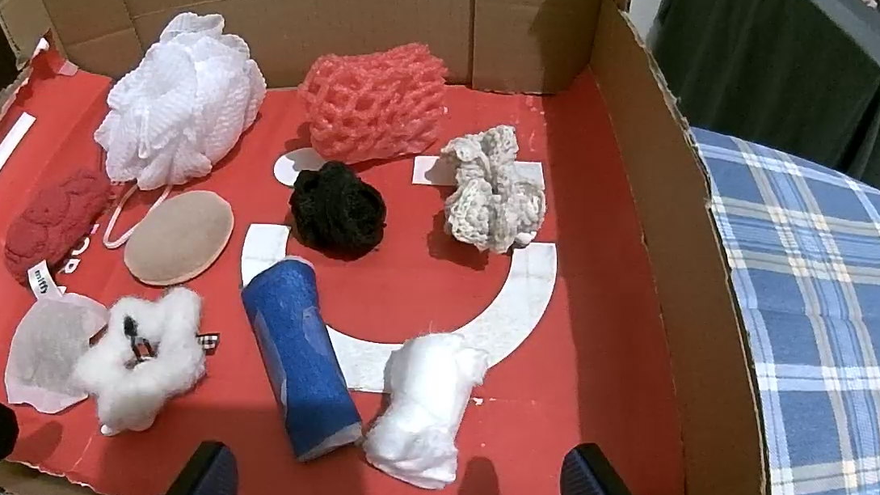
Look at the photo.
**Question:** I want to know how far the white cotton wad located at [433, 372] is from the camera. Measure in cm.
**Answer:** 15.9cm.

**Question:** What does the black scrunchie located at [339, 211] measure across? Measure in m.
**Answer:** 0.039m.

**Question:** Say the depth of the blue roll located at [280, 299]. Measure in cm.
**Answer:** 18.1cm.

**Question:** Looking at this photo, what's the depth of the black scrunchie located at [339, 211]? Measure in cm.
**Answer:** 18.8cm.

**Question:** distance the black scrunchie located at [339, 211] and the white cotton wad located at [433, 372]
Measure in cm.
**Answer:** 7.3cm.

